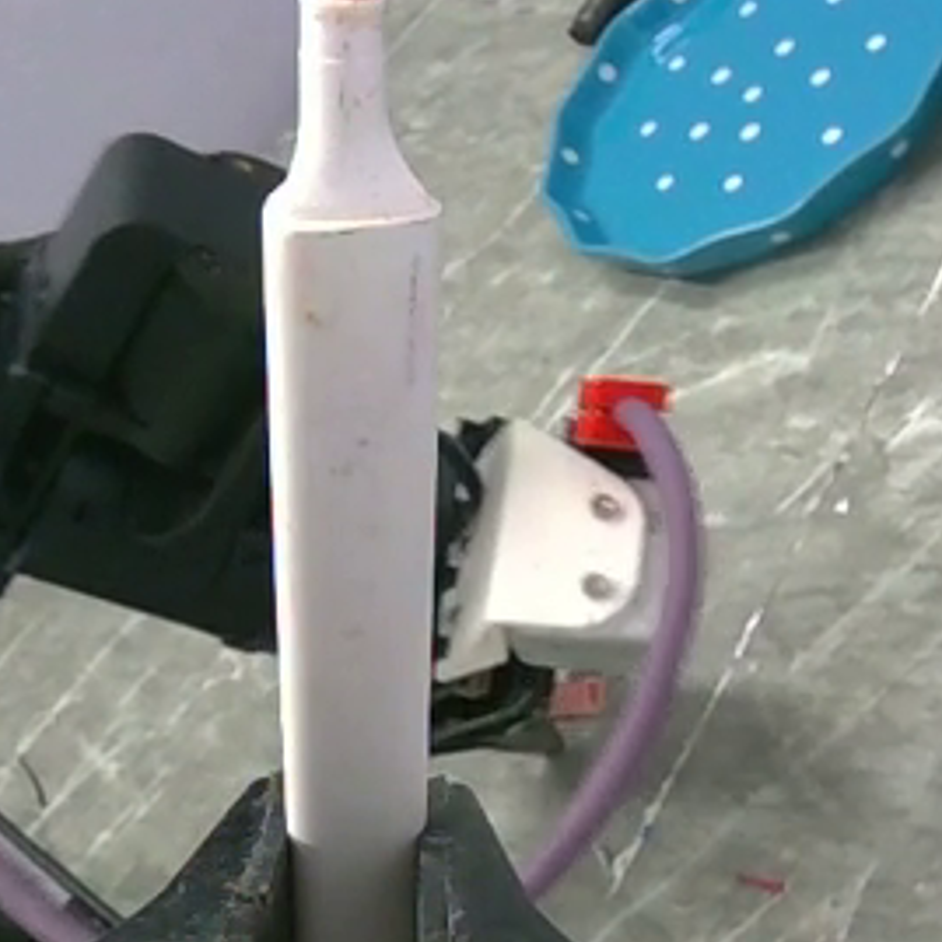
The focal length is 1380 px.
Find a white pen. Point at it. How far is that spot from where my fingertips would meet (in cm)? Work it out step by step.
Where the fingertips would meet: pixel (358, 818), depth ≈ 14.9 cm
White pen: pixel (355, 215), depth ≈ 9.5 cm
Ahead = object depth - fingertip depth = 9.5 - 14.9 = -5.4 cm
Right of the fingertips ≈ 0.2 cm
Down from the fingertips ≈ -4.8 cm
Straight-line distance = √(ahead² + right² + down²) = √((-5.4)² + 0.2² + (-4.8)²) = 7.2 cm
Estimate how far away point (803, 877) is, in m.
0.401
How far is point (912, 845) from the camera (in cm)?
38.5
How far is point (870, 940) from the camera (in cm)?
38.0
